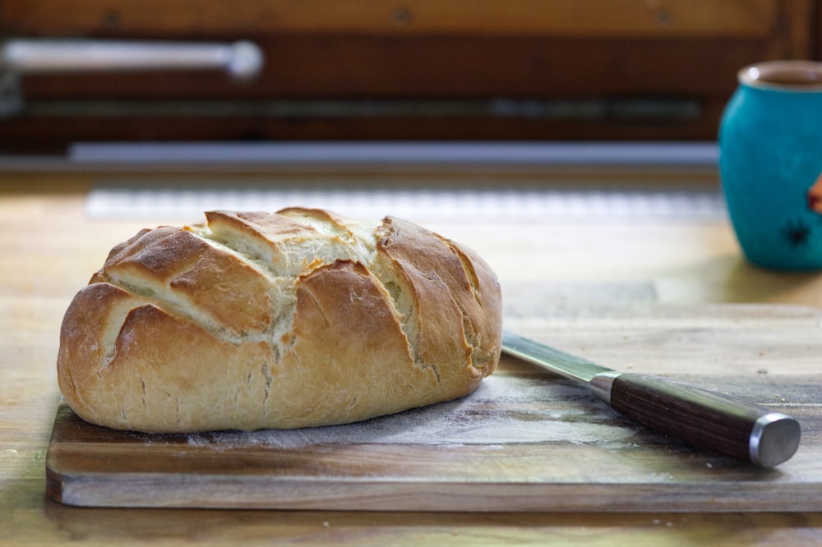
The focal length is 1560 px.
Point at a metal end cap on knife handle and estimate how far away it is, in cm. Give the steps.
Location: (773, 439)
Edge pixels: (755, 463), (790, 416)
Size in the image = √((790 - 755)² + (463 - 416)²) = 59 px
Physical size ≈ 3.0 cm
Distance from the camera = focal length × physical size / size in the image = 1560 × 3.0 / 59 = 79.3 cm
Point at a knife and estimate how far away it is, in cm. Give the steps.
Location: (675, 406)
Edge pixels: (502, 345), (796, 451)
Size in the image = √((796 - 502)² + (451 - 345)²) = 313 px
Physical size ≈ 16.4 cm
Distance from the camera = focal length × physical size / size in the image = 1560 × 16.4 / 313 = 81.7 cm
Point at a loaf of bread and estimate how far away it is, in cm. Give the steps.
Location: (278, 323)
Edge pixels: (61, 342), (498, 306)
Size in the image = √((498 - 61)² + (342 - 306)²) = 438 px
Physical size ≈ 23.5 cm
Distance from the camera = focal length × physical size / size in the image = 1560 × 23.5 / 438 = 83.7 cm
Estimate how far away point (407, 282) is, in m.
0.860
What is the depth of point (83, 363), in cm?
82.6
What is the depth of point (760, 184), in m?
1.111
